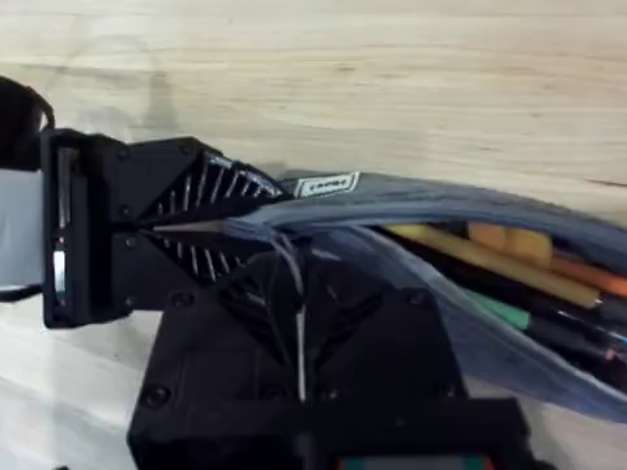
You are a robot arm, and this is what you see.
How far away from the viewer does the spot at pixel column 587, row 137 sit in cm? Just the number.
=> 26.7
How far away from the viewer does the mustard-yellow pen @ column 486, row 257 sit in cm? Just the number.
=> 22.4
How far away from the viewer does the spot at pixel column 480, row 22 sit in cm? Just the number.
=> 29.1
